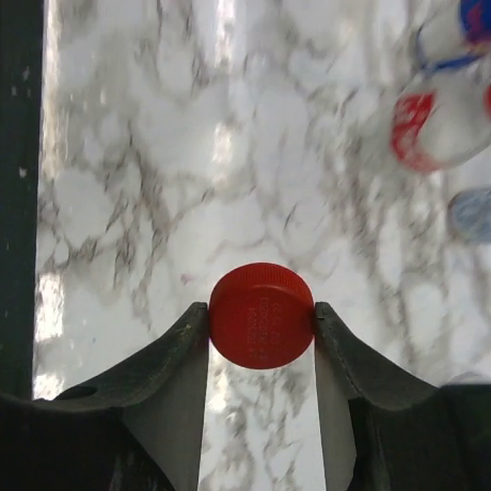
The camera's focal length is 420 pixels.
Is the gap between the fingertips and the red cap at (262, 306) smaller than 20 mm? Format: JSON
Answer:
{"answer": true}
